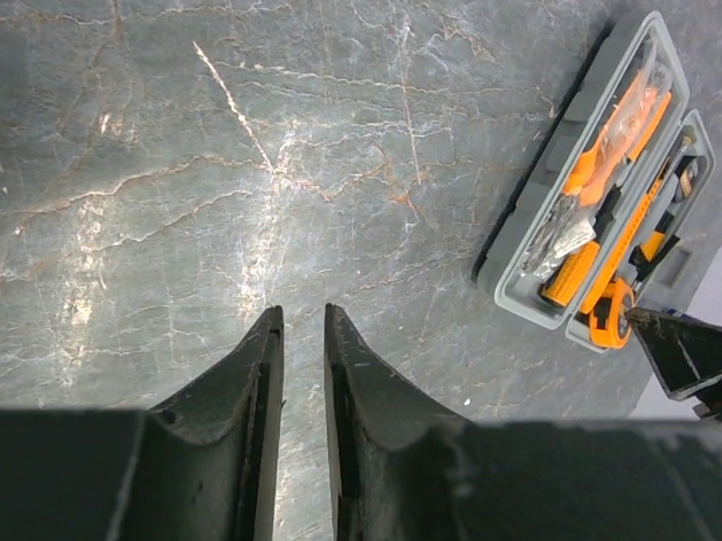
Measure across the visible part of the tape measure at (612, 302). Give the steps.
Real size ≈ 6.3 cm
Endpoints: (606, 347), (616, 277)
Size in pixels = √((616 − 606)² + (347 − 277)²) = 71 px
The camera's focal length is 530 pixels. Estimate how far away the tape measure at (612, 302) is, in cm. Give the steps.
Depth = focal length × real size ÷ size in pixels = 530 × 6.3 ÷ 71 = 47.0 cm
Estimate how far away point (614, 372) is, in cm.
61.3
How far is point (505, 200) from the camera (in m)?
0.34
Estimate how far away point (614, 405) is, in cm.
66.6
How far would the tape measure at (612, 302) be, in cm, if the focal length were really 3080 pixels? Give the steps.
Depth = focal length × real size ÷ size in pixels = 3080 × 6.3 ÷ 71 = 273.3 cm
